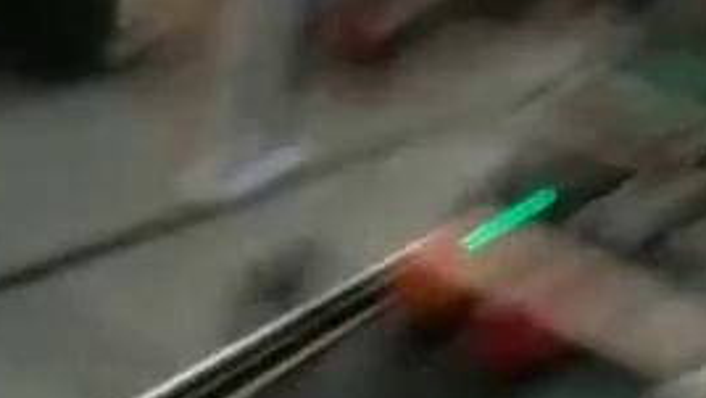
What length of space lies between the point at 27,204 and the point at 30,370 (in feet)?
2.946

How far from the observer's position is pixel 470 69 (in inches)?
189.49

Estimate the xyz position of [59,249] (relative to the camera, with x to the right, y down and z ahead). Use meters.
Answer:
(-0.831, 0.147, 2.458)

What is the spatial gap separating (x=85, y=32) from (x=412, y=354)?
132.31 inches

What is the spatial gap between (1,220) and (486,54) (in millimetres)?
2998

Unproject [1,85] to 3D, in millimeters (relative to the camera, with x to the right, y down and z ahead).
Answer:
(-1413, -446, 3575)

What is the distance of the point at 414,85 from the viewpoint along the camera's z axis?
472.8cm

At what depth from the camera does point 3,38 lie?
3.599 meters

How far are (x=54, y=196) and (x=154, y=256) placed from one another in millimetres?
457

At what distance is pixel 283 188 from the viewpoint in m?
3.263

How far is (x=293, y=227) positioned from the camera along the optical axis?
2.963 meters

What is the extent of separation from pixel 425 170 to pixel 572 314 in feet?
9.957

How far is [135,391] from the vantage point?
6.333 ft

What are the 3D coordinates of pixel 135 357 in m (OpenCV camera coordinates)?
(-0.524, 0.385, 2.059)

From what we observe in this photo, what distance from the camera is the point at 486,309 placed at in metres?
0.792

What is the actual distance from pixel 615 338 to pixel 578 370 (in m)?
0.083

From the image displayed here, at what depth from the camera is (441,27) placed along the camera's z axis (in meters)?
4.698

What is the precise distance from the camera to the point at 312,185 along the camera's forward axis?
11.018ft
